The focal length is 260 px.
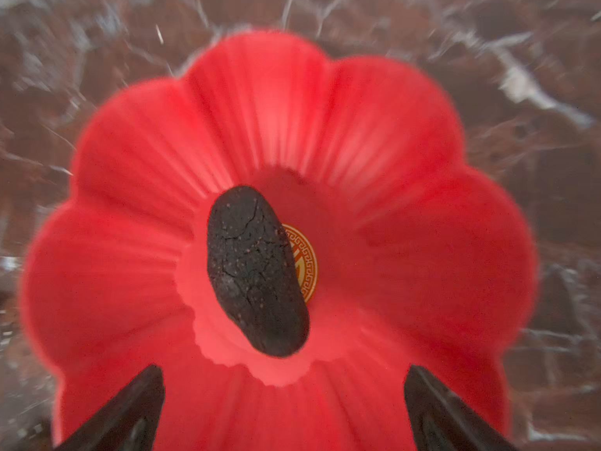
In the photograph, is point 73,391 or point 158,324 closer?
point 73,391

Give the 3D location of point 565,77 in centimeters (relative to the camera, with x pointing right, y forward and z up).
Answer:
(19.0, 20.6, 10.0)

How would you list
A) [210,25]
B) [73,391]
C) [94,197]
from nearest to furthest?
[73,391]
[94,197]
[210,25]

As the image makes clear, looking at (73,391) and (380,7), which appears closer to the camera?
(73,391)

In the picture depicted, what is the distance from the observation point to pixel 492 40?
0.691 ft

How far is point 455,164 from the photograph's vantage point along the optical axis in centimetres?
14.4

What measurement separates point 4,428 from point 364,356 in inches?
9.78

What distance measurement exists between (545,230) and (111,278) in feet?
0.924

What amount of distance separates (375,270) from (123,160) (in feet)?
0.565

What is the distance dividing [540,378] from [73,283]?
285 mm

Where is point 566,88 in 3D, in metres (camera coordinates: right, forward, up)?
(0.189, 0.205, 0.092)

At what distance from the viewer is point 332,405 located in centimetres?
15.5

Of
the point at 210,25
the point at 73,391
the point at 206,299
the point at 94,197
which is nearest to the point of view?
the point at 73,391

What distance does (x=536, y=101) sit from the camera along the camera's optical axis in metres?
0.203

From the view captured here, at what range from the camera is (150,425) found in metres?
0.081

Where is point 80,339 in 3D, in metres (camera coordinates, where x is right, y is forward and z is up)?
(-0.120, 0.135, -0.058)

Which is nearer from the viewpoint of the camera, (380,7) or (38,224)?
(38,224)

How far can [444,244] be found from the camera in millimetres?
156

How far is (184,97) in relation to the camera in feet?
0.507

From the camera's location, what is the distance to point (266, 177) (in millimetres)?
189

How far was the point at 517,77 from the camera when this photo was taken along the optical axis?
206mm

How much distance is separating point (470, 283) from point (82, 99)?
0.983 feet

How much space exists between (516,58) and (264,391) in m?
0.285
